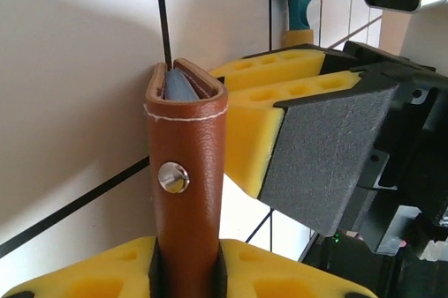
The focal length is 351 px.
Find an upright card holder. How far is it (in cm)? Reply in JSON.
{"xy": [186, 196], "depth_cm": 7.1}
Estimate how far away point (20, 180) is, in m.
0.100
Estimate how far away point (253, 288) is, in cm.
6.6
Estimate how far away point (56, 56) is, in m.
0.103
